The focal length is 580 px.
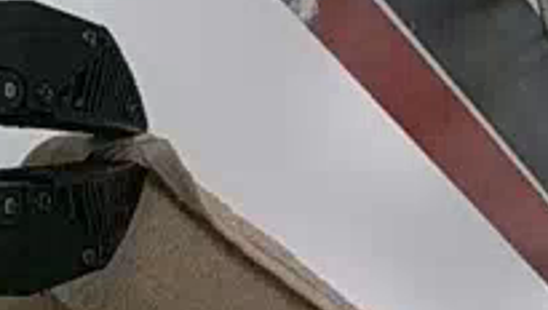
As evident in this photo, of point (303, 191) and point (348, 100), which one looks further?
point (348, 100)

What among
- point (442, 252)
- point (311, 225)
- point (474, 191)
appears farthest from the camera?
point (474, 191)

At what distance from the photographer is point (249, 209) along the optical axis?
1.383ft

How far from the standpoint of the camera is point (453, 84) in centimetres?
318.9

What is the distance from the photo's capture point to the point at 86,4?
0.407 m

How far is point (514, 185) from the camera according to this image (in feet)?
10.142

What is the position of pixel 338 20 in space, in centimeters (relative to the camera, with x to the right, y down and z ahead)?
(29.4, -60.7, 257.8)

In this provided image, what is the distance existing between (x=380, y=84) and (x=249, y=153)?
218.4cm

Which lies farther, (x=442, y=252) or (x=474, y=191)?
(x=474, y=191)

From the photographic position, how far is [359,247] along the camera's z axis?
0.485 metres

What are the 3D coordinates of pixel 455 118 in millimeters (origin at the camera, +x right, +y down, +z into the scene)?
(959, -190, 2958)

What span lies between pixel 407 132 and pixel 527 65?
2.843m

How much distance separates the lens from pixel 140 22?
435 millimetres

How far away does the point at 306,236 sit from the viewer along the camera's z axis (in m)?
0.447

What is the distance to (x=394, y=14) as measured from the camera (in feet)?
10.167

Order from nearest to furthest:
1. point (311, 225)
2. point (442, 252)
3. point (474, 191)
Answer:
1. point (311, 225)
2. point (442, 252)
3. point (474, 191)

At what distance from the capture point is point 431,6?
3669 mm

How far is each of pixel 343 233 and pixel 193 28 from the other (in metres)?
0.207

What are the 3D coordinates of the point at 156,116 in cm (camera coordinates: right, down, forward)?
(-7.8, -2.6, 40.4)

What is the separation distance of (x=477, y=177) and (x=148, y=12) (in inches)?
102.47

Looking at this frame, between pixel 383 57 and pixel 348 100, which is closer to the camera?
pixel 348 100

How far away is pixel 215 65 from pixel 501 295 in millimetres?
397

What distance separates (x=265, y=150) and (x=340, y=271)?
0.112 metres
